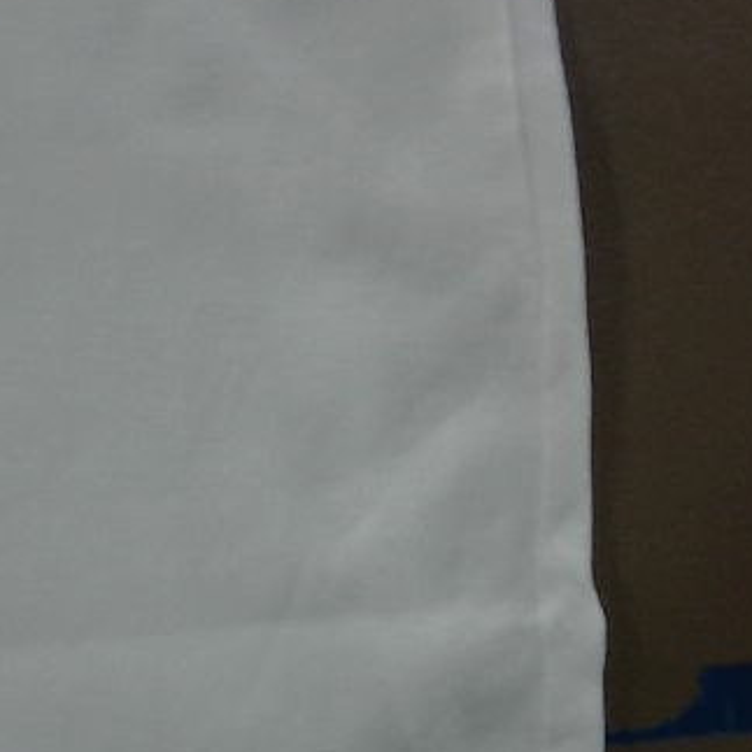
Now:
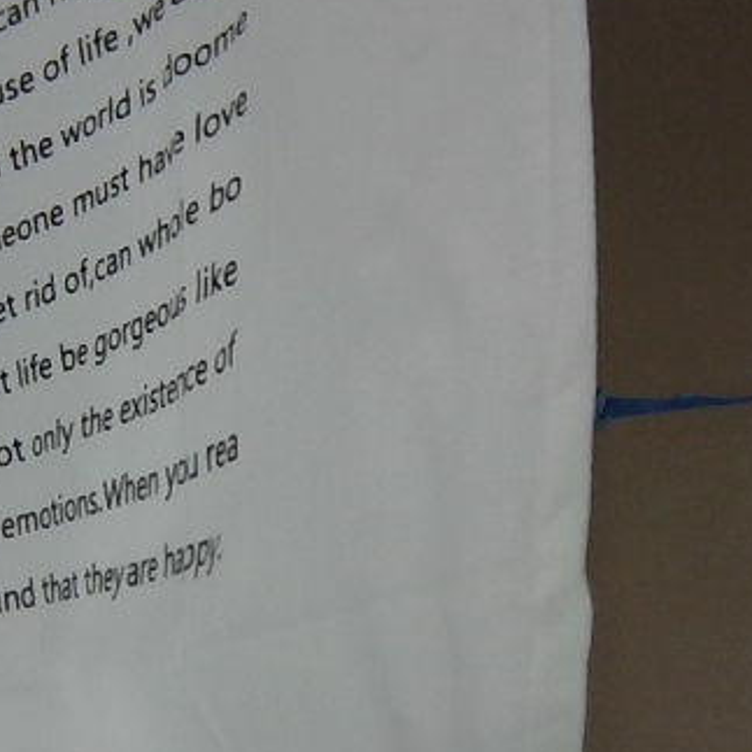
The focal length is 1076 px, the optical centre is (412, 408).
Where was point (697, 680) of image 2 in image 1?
out of view
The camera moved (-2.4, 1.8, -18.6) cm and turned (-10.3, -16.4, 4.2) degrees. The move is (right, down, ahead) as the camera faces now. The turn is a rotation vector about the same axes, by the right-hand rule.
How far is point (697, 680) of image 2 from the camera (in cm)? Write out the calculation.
In image 1: out of view, so can't triangulate
Estimated depth ≈ 35.4 cm
